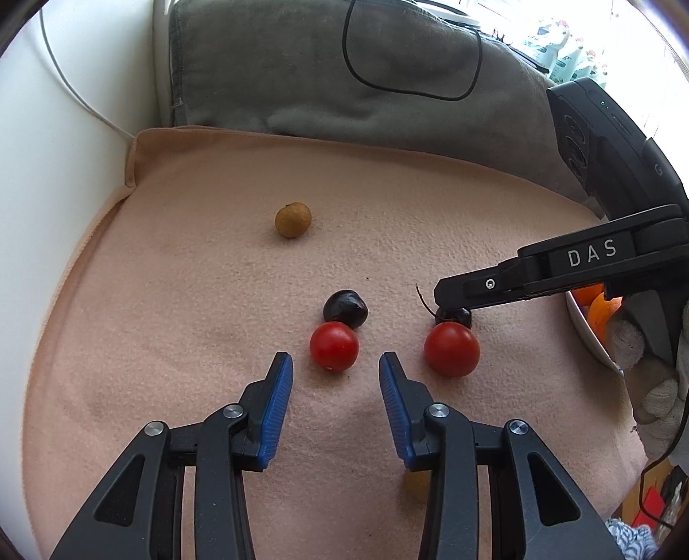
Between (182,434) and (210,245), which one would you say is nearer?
(182,434)

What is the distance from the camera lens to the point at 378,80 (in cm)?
22.8

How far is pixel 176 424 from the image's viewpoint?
0.100 meters

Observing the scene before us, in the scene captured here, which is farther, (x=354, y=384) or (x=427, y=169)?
(x=427, y=169)

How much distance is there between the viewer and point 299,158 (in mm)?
265

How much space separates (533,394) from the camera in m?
0.139

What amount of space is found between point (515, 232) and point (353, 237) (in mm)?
196

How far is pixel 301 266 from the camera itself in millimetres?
179

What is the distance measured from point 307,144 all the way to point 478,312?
0.242m

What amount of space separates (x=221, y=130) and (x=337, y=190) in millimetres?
147

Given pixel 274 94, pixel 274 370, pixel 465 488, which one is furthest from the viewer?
pixel 274 94

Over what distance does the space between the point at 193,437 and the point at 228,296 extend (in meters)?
0.100

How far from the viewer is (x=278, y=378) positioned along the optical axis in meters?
0.096

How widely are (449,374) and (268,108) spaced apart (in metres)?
0.309

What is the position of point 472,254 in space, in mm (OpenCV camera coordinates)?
(112, -23, 219)

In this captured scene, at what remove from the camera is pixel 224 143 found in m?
0.245

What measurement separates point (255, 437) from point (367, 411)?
0.235ft

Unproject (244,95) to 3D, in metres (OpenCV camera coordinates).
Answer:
(-0.108, -0.205, 0.236)

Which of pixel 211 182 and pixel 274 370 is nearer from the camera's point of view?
pixel 274 370

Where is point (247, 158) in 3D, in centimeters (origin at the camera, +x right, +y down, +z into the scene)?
(-9.9, -12.7, 25.0)

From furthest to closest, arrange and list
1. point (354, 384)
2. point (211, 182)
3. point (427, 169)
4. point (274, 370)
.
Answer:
point (427, 169), point (211, 182), point (354, 384), point (274, 370)

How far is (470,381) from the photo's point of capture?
0.467 ft

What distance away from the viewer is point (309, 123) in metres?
0.266
